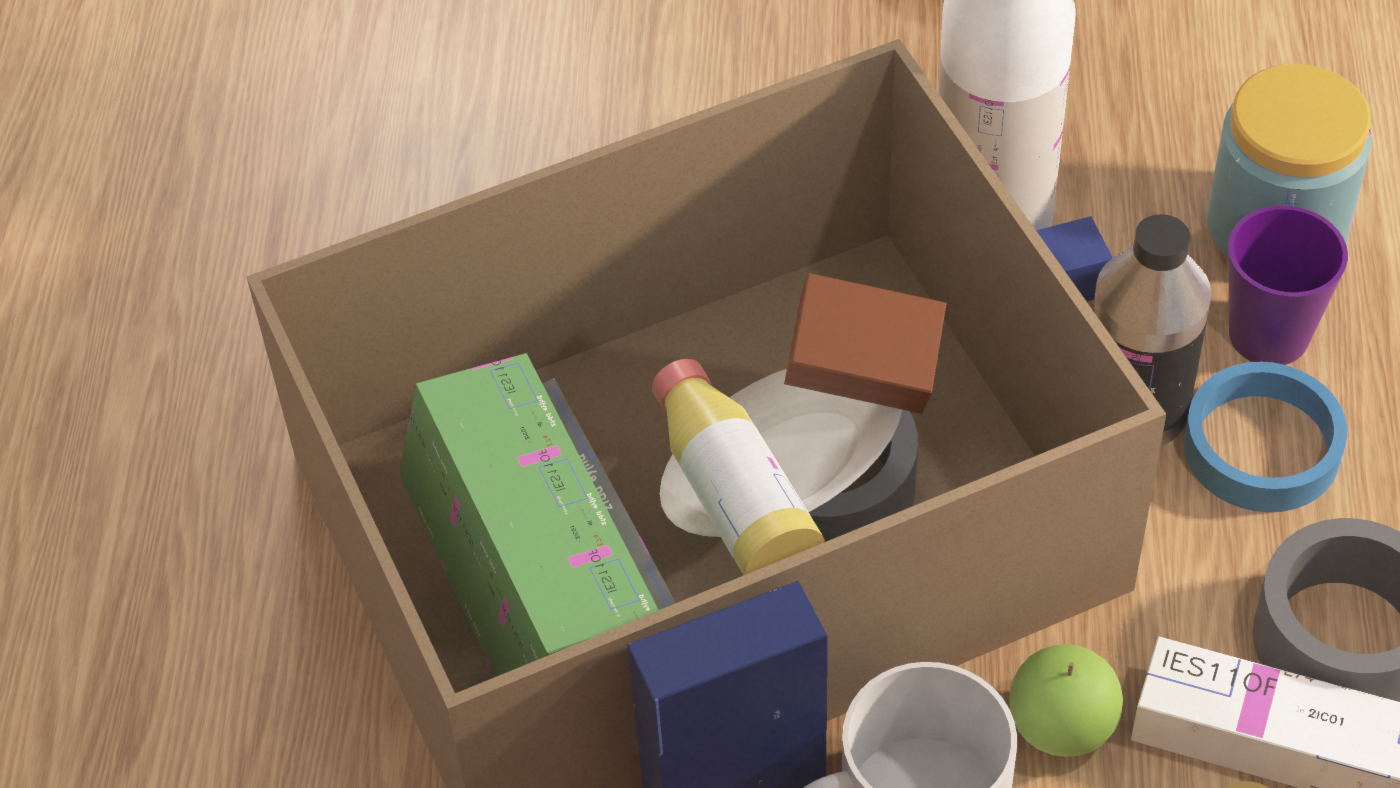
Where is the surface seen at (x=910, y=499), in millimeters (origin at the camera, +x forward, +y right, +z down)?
(1536, 121, 61)

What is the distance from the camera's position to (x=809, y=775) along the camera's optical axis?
4.636 ft

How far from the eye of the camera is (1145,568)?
1524 mm

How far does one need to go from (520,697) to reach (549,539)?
90 millimetres

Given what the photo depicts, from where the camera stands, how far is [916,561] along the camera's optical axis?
1381 millimetres

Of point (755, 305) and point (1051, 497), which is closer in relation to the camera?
point (1051, 497)

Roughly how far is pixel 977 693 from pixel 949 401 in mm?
248

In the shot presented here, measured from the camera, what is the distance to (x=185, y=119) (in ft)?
5.77

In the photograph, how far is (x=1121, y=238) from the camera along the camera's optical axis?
65.76 inches

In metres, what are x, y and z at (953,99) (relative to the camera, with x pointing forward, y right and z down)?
(1.562, 0.148, -0.172)

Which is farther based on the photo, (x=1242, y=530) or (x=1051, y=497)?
(x=1242, y=530)

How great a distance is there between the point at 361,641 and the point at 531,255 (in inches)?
9.49

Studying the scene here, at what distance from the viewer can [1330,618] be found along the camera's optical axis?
1501mm

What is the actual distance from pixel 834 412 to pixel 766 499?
0.14 m

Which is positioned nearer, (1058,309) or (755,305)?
(1058,309)

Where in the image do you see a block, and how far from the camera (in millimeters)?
(865, 343), 1430 millimeters

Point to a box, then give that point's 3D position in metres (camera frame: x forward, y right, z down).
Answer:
[515,515], at (1.363, -0.094, 0.062)

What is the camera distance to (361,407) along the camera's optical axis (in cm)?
157.4

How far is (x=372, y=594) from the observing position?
1444mm
